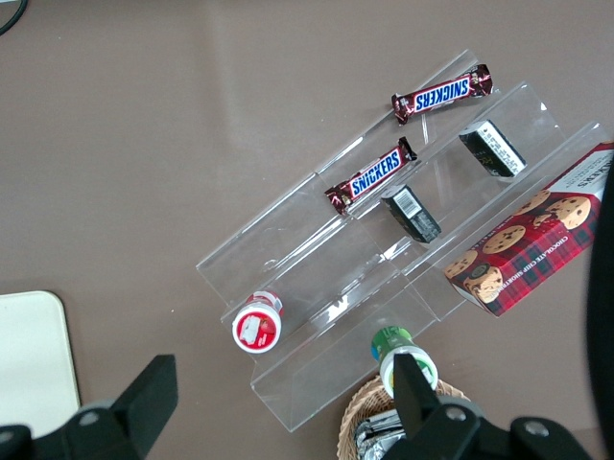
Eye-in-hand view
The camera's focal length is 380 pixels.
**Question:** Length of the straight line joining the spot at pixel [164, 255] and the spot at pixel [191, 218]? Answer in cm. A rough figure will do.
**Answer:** 7 cm

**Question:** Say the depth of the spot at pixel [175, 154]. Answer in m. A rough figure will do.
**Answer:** 0.58 m

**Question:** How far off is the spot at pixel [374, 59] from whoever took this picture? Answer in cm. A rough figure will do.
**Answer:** 58 cm

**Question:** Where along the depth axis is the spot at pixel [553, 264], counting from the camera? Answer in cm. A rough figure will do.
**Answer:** 37 cm

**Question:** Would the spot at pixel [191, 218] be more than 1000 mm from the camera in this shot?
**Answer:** no

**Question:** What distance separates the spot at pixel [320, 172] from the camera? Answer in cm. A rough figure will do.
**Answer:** 59 cm

